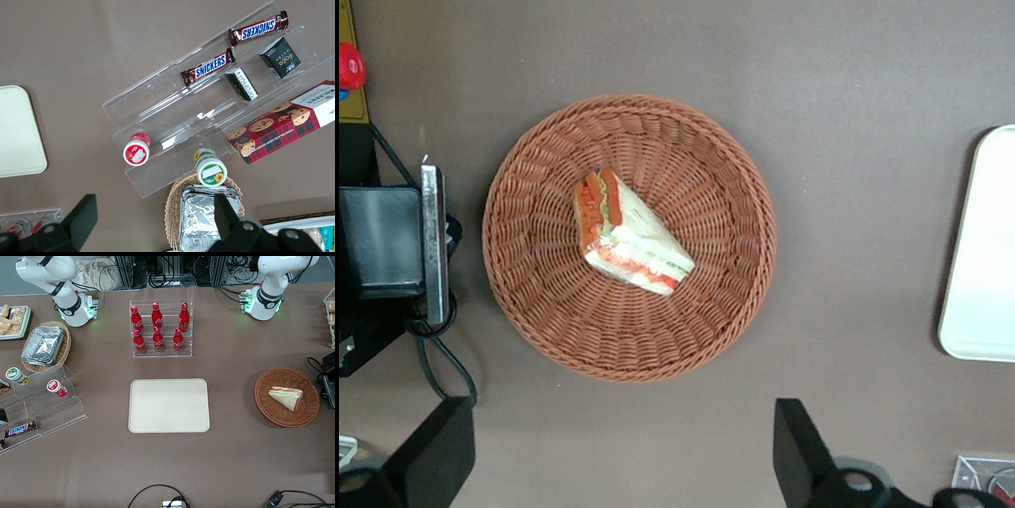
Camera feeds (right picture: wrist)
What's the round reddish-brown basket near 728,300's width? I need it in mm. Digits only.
294

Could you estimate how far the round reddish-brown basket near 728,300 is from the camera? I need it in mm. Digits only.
542

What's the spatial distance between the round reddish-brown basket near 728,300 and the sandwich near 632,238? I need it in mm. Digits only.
155

